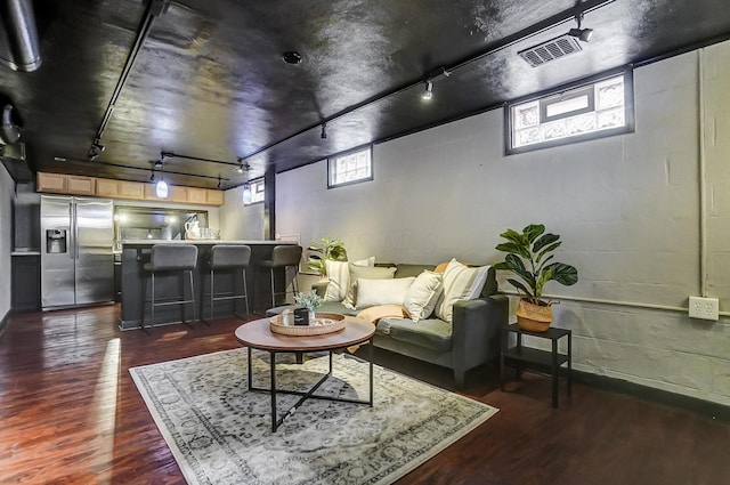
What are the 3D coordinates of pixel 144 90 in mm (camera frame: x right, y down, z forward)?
(-1854, -1275, 3025)

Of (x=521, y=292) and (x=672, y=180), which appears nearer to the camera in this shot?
(x=672, y=180)

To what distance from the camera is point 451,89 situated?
305cm

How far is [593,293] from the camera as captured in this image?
2.77 metres

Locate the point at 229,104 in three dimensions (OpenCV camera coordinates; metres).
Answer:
(-1.26, -1.29, 3.37)

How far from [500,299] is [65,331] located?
510 cm

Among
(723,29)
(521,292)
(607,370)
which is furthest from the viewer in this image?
(521,292)

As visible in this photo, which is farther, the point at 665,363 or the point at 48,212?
the point at 48,212

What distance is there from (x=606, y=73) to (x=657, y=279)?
1549mm

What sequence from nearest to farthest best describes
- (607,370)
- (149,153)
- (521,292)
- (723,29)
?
(723,29) < (607,370) < (521,292) < (149,153)

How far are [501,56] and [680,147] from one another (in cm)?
134

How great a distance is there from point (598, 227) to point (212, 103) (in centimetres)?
345

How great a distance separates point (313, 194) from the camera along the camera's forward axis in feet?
18.6

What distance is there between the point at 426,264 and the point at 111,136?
157 inches

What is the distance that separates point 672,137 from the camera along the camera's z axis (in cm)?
243

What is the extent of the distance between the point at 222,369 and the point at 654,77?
3.95m

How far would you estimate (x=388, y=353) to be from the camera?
3482mm

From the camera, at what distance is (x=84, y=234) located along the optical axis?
616cm

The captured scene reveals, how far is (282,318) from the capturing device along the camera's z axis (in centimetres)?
258

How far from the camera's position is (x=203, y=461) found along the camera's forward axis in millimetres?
1753

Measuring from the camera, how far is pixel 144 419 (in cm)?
221

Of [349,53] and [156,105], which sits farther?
[156,105]

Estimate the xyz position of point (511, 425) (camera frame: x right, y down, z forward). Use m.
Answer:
(0.87, 1.08, 2.13)
